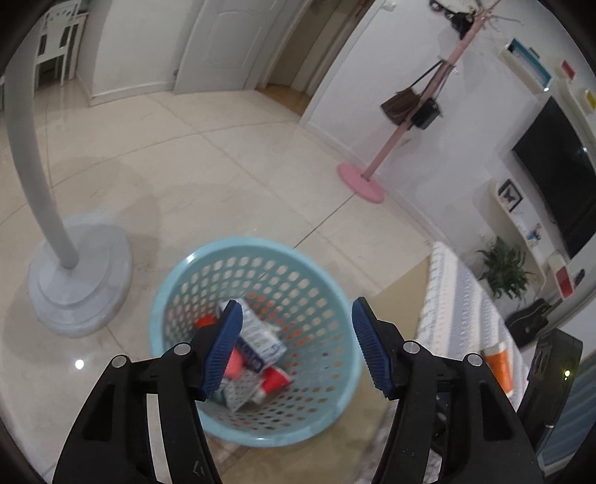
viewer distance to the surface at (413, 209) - 153 centimeters
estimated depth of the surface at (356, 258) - 96 centimeters
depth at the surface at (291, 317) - 40 centimeters
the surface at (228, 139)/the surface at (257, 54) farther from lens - The surface at (257, 54)
